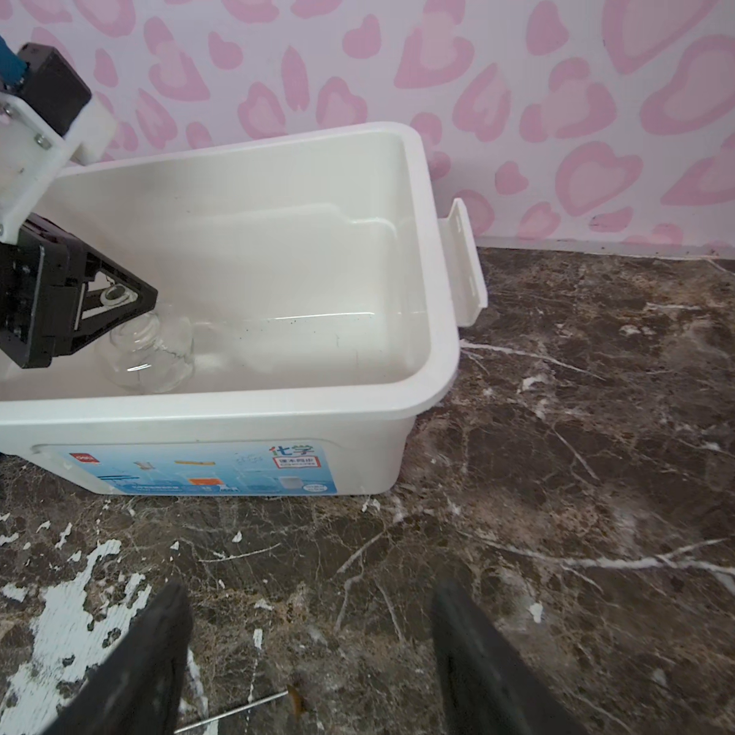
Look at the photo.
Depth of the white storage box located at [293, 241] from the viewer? 37.2cm
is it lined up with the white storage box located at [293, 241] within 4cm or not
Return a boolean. true
